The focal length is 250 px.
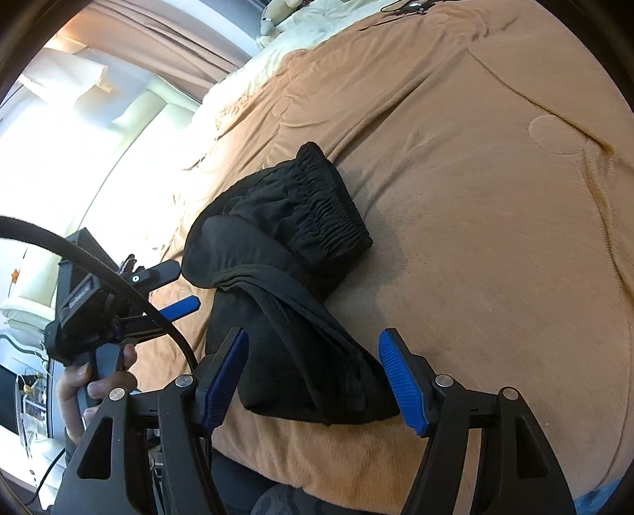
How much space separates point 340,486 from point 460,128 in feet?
0.91

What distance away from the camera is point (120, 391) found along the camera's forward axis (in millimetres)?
60

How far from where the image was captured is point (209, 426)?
6.0 cm

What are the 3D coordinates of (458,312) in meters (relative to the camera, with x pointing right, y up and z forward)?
(0.074, -0.028, 0.116)

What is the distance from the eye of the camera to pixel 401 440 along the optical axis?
0.328 ft

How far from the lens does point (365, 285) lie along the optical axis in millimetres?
174

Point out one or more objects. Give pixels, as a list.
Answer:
- pants (284,278)
- thick black cable (115,278)
- bunched stretchy waistband (332,209)

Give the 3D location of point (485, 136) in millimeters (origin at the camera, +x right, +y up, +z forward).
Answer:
(135, 99, 155)

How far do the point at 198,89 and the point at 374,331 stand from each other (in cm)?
164.8

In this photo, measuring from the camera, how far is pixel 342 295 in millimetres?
184

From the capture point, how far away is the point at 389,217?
0.615 feet

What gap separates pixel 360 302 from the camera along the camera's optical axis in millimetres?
169

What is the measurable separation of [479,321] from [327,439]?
0.362 ft

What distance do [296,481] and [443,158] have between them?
0.840ft

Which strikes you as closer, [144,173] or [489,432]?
[489,432]

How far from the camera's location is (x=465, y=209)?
0.471 ft

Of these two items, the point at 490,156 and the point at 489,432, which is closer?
the point at 489,432
